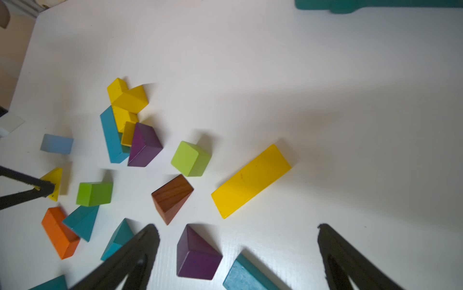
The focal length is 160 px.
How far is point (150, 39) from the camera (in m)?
0.293
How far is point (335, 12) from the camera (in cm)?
18.7
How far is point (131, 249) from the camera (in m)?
0.076
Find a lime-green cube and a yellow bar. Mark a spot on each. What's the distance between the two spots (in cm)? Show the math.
Lime-green cube: at (190, 160), depth ~ 18.6 cm
Yellow bar: at (269, 166), depth ~ 17.1 cm
Difference in the image plane ~ 8.7 cm
Depth difference = 18.6 - 17.1 = 1.5 cm
Distance = sqrt(difference in the image plane**2 + depth difference**2) = sqrt(8.7**2 + 1.5**2) = 8.8 cm
